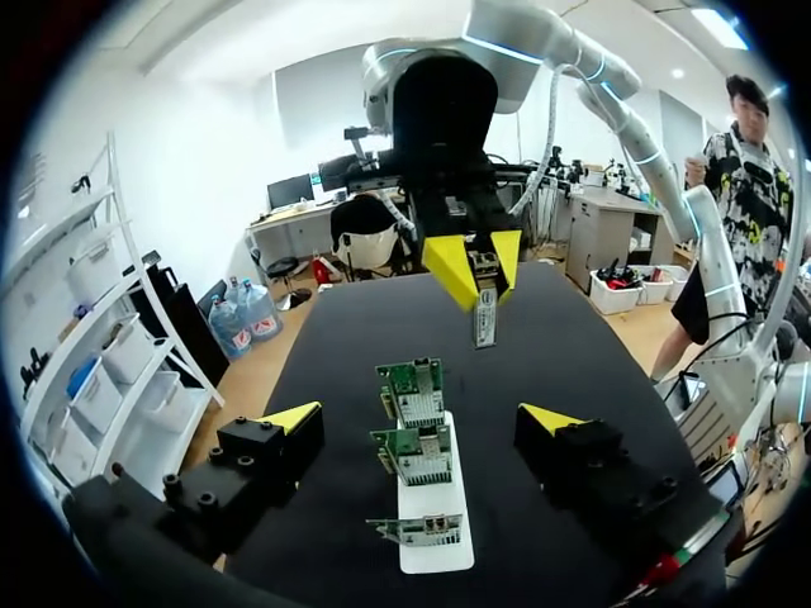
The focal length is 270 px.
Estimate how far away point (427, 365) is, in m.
0.253
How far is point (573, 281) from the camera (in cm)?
200.7
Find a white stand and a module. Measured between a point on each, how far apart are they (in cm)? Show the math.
White stand: pixel (437, 499), depth ≈ 25.8 cm
Module: pixel (412, 392), depth ≈ 27.6 cm
Gap across the image ≈ 14.1 cm
Depth gap = 27.6 − 25.8 = 1.8 cm
Distance = √(gap across the image² + depth gap²) = √(14.1² + 1.8²) = 14.2 cm
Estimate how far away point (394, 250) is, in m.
1.900
